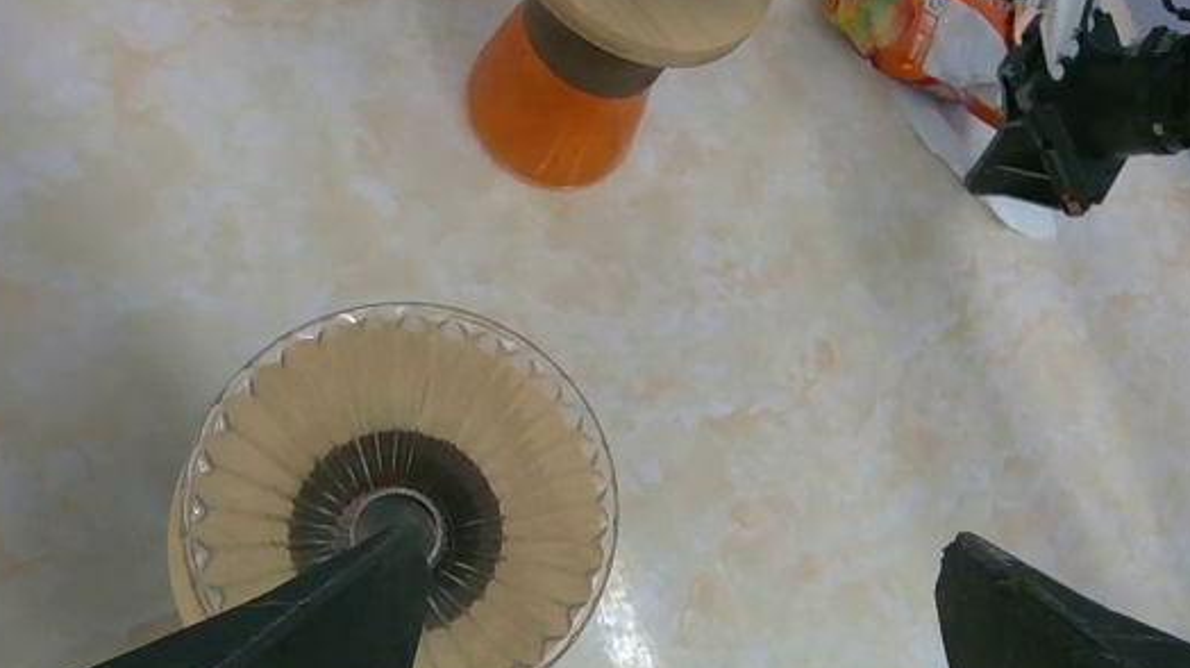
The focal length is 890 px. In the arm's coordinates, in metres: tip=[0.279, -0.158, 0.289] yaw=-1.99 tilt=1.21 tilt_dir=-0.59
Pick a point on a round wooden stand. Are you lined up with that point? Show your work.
Round wooden stand: at (559, 82)
Spot straight below the gripper: (497, 625)
Offset right in the picture ≈ 0.026 m
Offset up in the picture ≈ 0.245 m
Picture right, in the arm's axes = (cos(yaw), sin(yaw)) = (cos(-1.99), sin(-1.99)) = (-0.407, -0.913)
Picture up, in the arm's axes = (-sin(yaw), cos(yaw)) = (0.913, -0.407)
Move = offset right × picture right + offset up × picture up = 0.026 × (-0.407, -0.913) + 0.245 × (0.913, -0.407) = (0.213, -0.123) m
Target = tip + move = (0.279, -0.158) + (0.213, -0.123) = (0.492, -0.281) m
Length of the move = √(0.213² + (-0.123)²) = 0.246 m
Lined up (within 0.02 m)? 0.246 ≥ 0.02, so no
